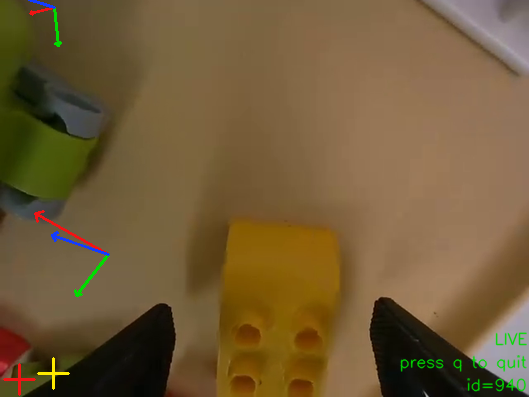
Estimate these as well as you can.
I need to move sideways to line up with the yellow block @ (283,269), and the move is 0.1 in right.
